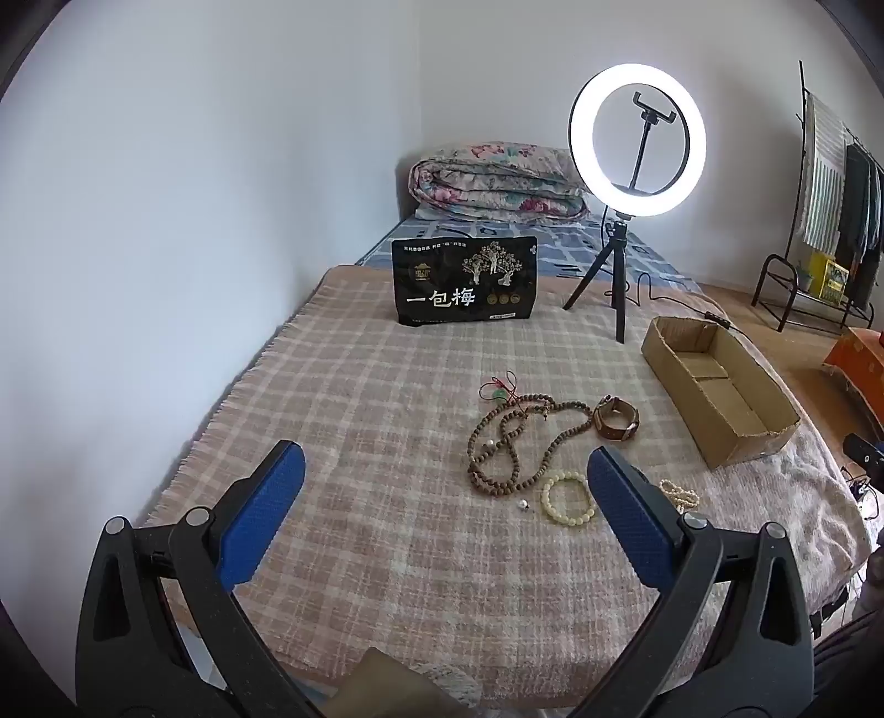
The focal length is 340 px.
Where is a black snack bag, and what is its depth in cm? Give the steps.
Pixel: (443, 278)
Endpoints: (394, 283), (536, 275)
Size in the image = sqrt((536 - 394)^2 + (283 - 275)^2) = 142 px
Real size ≈ 23.3 cm
Distance = focal length * real size / size in the image = 340 * 23.3 / 142 = 55.8 cm
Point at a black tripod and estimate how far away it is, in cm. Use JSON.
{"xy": [652, 115], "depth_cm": 34.3}
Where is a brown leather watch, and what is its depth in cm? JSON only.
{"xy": [609, 405], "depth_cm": 37.6}
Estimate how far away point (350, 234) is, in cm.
83.6
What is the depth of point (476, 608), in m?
0.209
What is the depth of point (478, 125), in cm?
142.4
